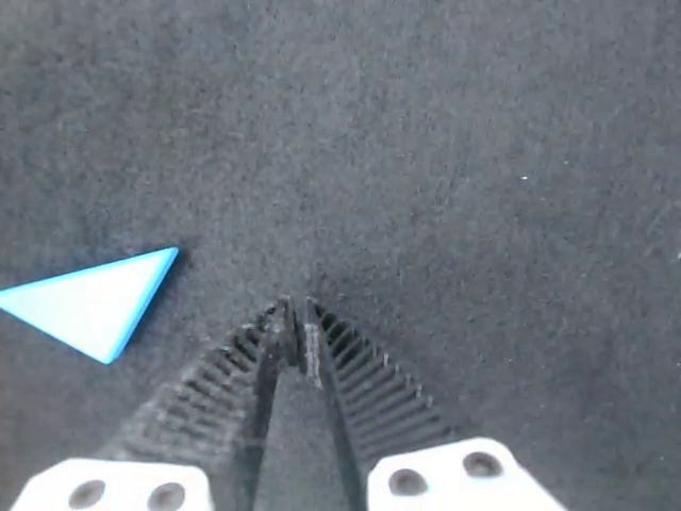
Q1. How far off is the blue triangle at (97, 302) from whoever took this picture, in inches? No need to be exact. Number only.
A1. 5

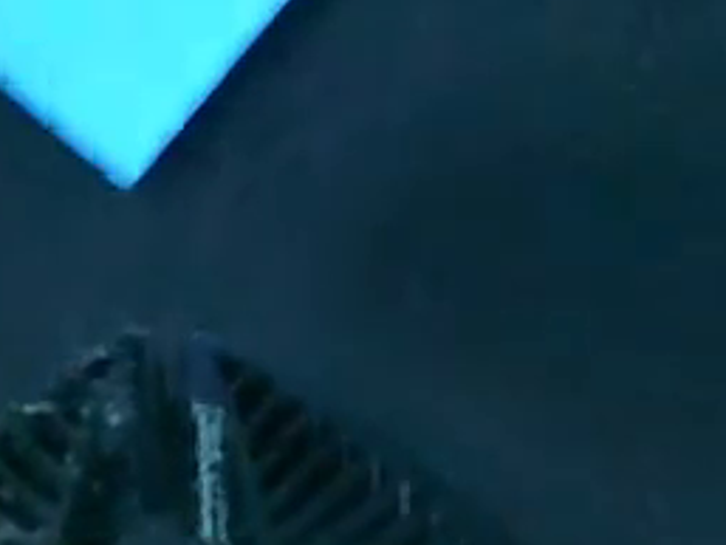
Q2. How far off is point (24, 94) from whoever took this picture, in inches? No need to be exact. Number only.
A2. 6

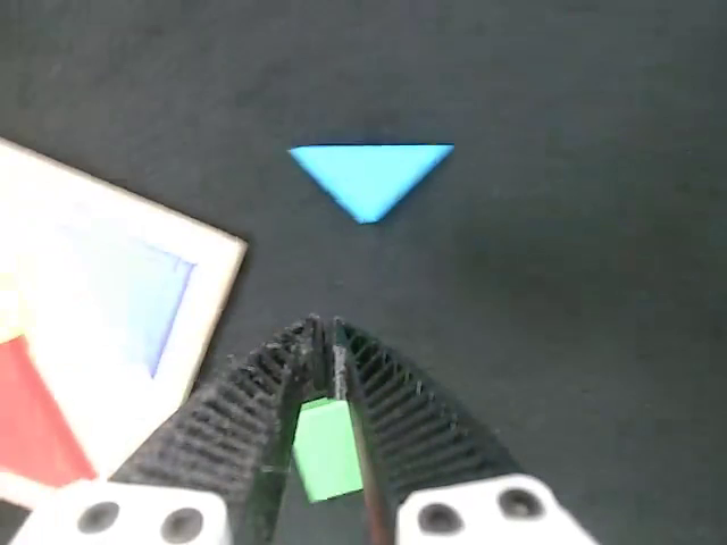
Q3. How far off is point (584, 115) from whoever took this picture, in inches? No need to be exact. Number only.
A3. 7

